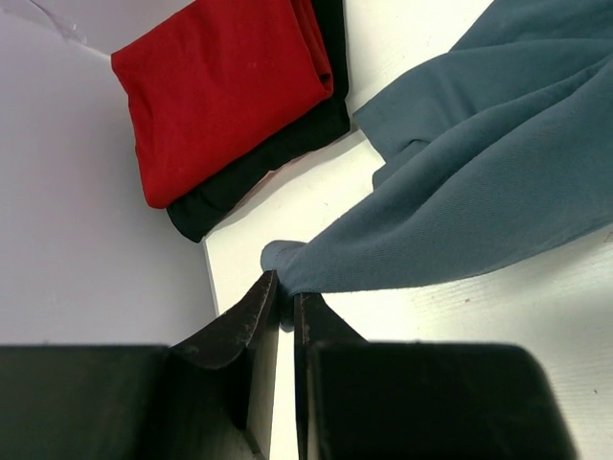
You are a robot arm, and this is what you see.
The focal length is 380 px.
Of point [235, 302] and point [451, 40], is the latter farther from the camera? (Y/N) N
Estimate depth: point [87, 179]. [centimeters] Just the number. 46.9
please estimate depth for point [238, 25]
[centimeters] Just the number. 34.8
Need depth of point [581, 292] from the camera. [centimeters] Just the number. 24.3
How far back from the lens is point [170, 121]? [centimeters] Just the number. 41.4
